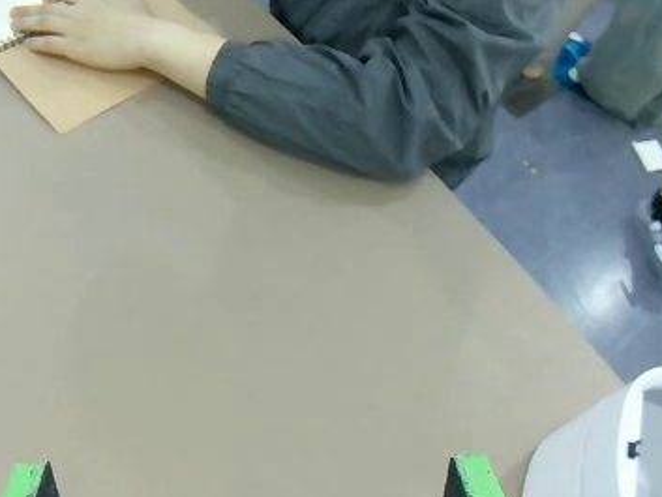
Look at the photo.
Prompt: Camera distance of point (244, 319)?
Options: 107.6 centimeters | 52.5 centimeters
Response: 52.5 centimeters

Prompt: Camera distance of point (516, 276)?
Options: 120.2 centimeters | 60.4 centimeters | 30.3 centimeters | 15.2 centimeters
Response: 60.4 centimeters

Prompt: Camera distance of point (19, 257)?
Options: 50.9 centimeters | 102.4 centimeters | 414.7 centimeters | 206.1 centimeters
Response: 50.9 centimeters

Prompt: Camera distance of point (295, 87)?
Options: 57.2 centimeters | 27.2 centimeters | 6.1 centimeters | 12.9 centimeters
Response: 57.2 centimeters

Prompt: Camera distance of point (561, 479)?
Options: 43.6 centimeters | 77.5 centimeters
Response: 43.6 centimeters

Prompt: Camera distance of point (265, 222)?
Options: 57.6 centimeters | 312.9 centimeters | 101.2 centimeters | 178.0 centimeters
Response: 57.6 centimeters

Prompt: How far is point (516, 276) away from point (265, 222)?
Options: 12.9 centimeters | 73.6 centimeters | 41.2 centimeters | 23.1 centimeters
Response: 23.1 centimeters

